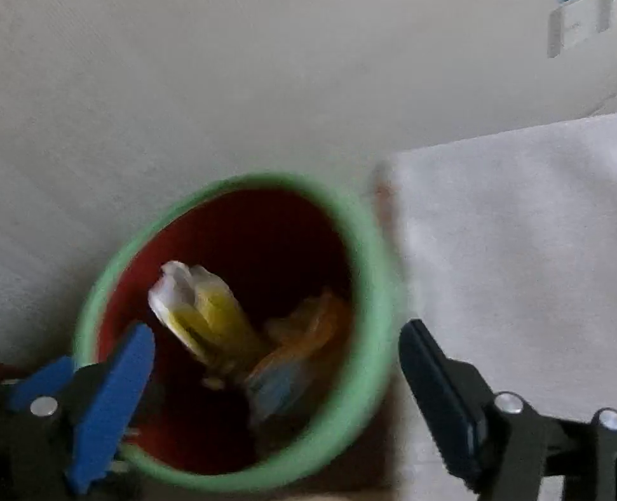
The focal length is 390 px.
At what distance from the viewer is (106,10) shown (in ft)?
0.784

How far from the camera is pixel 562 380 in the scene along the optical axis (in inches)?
6.90

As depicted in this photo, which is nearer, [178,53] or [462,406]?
[462,406]

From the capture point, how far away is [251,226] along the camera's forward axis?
0.322 metres

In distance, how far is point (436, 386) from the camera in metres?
0.086

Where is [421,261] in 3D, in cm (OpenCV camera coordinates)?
(7.2, 0.7, 24.0)

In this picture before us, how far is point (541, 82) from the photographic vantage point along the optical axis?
503 millimetres

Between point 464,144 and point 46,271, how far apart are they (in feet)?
1.535

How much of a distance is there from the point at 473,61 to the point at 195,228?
395 mm

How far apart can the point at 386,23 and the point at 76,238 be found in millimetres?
411

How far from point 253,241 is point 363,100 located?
0.206 metres

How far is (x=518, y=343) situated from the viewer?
0.196 metres

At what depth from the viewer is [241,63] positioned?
32.6 cm

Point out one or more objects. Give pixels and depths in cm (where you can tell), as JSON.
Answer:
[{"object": "white cloth", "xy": [565, 237], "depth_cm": 21.2}, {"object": "yellow box", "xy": [210, 316], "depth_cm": 29.3}, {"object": "orange snack bag", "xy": [298, 340]}]

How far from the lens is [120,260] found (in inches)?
11.97

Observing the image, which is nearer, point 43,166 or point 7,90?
point 7,90

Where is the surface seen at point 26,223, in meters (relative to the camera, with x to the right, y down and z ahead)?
(-0.304, -0.025, 0.343)

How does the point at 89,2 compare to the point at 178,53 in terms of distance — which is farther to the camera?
the point at 178,53
